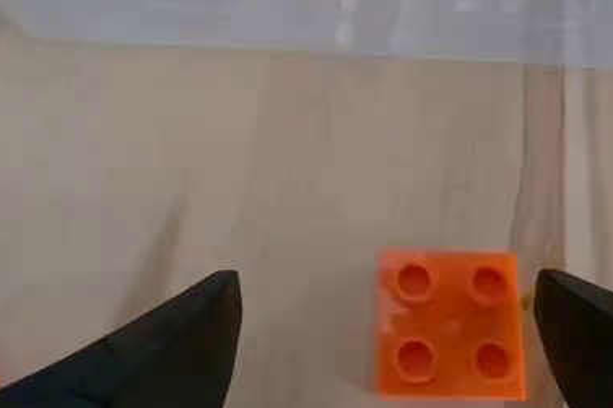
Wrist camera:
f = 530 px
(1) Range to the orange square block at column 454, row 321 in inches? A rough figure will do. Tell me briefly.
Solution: The camera is 4 inches from the orange square block at column 454, row 321.
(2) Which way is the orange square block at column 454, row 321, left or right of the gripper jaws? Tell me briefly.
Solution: Right!
